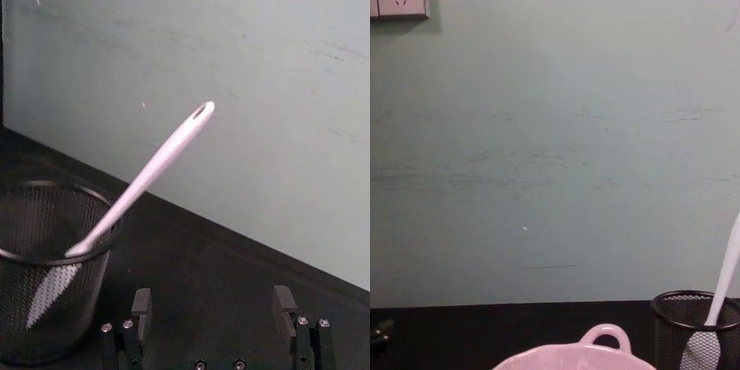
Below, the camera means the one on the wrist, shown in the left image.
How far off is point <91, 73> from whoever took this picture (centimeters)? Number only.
74.7
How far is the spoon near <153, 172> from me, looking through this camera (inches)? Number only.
7.8
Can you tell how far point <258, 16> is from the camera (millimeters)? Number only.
590
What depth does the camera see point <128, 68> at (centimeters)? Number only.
71.2
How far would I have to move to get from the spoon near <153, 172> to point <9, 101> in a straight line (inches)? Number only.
33.1
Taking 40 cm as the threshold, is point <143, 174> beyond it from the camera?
no
